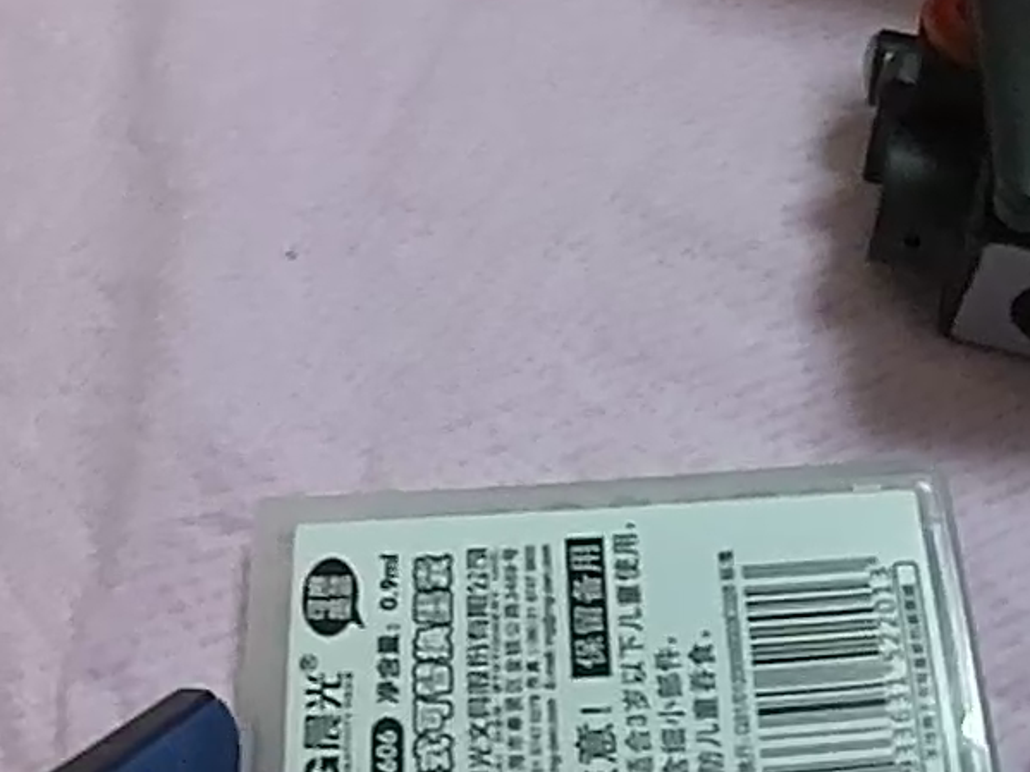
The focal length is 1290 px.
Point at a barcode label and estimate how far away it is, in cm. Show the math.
Position in the image: (831, 707)
Edge pixels: (749, 685), (902, 669)
Size in pixels = sqrt((902 - 749)^2 + (685 - 669)^2) = 154 px
Actual size: about 1.8 cm
Depth = focal length * actual size / size in pixels = 1290 * 1.8 / 154 = 15.1 cm
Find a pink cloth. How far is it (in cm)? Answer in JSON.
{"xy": [334, 71], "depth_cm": 20.7}
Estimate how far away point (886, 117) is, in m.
0.17
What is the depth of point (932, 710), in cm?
14.4
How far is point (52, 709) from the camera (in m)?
0.15
